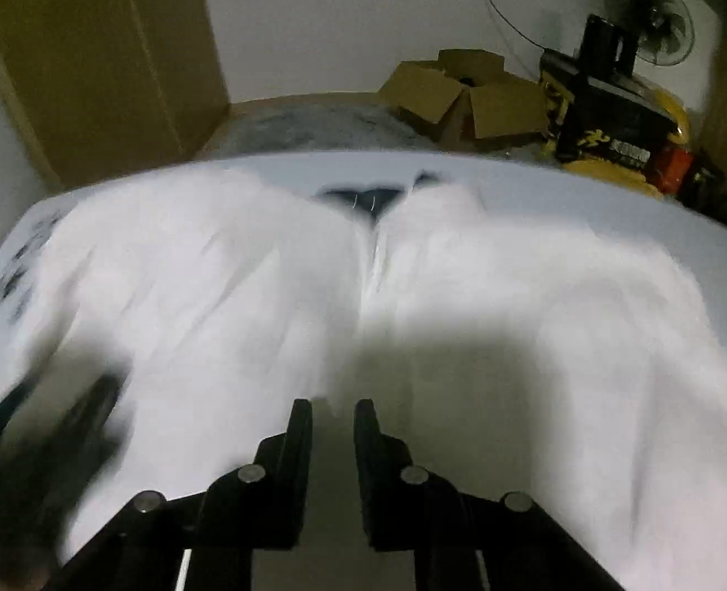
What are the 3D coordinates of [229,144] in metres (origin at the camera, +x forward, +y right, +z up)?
(1.154, -0.501, 0.592)

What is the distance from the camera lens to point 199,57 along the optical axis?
37.23 inches

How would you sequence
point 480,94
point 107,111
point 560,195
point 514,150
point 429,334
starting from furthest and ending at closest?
point 514,150
point 480,94
point 107,111
point 560,195
point 429,334

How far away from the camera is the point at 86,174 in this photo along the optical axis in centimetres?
51.5

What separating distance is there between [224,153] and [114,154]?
0.543 meters

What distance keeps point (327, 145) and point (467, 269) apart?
1.017 meters

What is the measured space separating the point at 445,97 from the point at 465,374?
931 mm

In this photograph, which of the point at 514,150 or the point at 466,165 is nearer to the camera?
the point at 466,165

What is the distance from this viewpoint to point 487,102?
2.722 feet

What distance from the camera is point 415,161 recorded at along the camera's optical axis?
36.3 centimetres

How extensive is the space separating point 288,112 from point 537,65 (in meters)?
1.135

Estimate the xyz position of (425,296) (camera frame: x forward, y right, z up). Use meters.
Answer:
(0.213, 0.039, 0.000)

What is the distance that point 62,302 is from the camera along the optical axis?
0.635 feet

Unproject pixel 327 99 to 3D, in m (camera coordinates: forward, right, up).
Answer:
(1.330, -0.139, 0.872)

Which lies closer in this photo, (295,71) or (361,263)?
(361,263)

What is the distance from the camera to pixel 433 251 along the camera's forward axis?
0.763 feet

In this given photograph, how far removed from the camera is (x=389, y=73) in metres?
1.239

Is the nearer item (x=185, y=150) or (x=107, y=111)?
(x=107, y=111)

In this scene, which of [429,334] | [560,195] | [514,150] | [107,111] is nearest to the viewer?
[429,334]

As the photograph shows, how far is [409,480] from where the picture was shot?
0.235 ft

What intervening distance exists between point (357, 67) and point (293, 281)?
1.393 m

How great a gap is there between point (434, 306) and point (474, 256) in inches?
2.07

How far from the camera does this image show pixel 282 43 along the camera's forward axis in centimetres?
112.0
